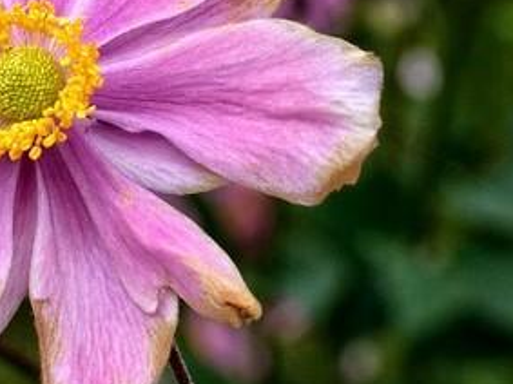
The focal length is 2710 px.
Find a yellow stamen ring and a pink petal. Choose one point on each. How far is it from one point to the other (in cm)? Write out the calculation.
Yellow stamen ring: pixel (20, 80), depth ≈ 27.0 cm
Pink petal: pixel (256, 104), depth ≈ 26.2 cm
Difference in the image plane ≈ 2.3 cm
Depth difference = 27.0 - 26.2 = 0.8 cm
Total distance = √(difference in the image plane² + depth difference²) = √(2.3² + 0.8²) = 2.4 cm
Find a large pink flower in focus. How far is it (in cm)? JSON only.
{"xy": [55, 95], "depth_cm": 27.3}
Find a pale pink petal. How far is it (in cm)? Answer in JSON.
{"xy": [89, 316], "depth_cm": 26.5}
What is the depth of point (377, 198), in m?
0.516
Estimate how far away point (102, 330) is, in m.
0.262
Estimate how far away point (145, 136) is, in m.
0.276
